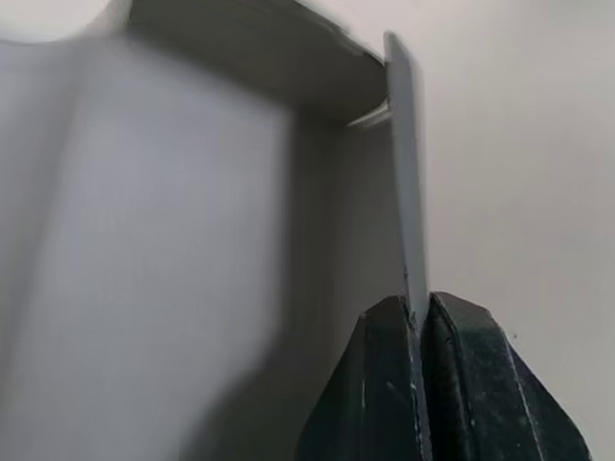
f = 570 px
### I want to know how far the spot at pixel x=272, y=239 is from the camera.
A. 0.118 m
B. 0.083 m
A.

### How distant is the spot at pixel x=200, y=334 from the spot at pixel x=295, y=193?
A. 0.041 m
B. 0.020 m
A.

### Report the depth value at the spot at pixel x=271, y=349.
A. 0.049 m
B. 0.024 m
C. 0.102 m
C.

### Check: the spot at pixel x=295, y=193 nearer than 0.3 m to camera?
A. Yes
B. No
A.

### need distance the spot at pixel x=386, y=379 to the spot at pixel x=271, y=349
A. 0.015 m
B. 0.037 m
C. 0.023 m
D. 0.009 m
B.

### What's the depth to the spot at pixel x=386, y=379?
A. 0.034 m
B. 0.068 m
B.

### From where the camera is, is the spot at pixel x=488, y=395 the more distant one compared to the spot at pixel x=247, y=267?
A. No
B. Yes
A.

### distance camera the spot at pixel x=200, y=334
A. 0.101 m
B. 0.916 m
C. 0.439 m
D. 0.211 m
A.

